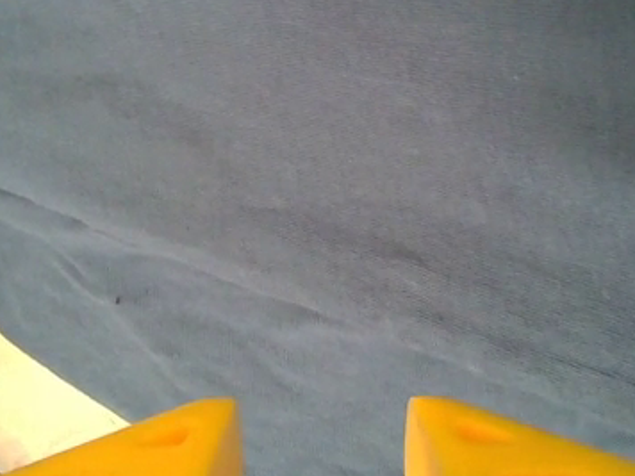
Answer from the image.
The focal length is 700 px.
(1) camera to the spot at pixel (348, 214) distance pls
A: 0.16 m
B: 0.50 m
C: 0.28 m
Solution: A
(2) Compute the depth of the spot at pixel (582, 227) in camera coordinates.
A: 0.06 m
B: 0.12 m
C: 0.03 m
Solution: B
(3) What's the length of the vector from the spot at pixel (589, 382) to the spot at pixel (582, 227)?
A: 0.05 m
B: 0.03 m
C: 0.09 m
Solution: B
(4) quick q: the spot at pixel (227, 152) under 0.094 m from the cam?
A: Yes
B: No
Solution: B
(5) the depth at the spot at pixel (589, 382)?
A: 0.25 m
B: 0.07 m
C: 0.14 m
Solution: C
